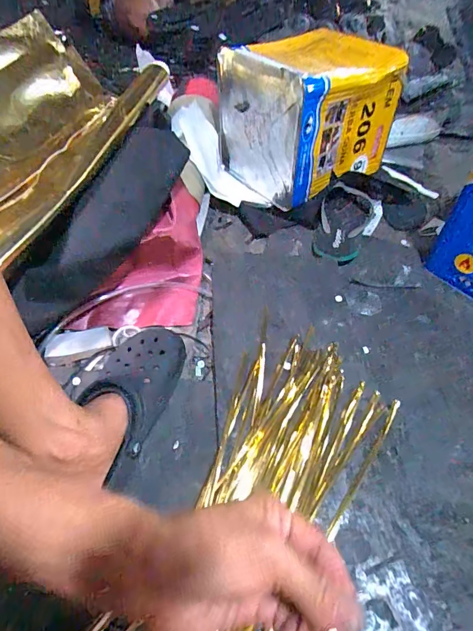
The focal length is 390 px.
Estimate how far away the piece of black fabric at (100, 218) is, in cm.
64.5
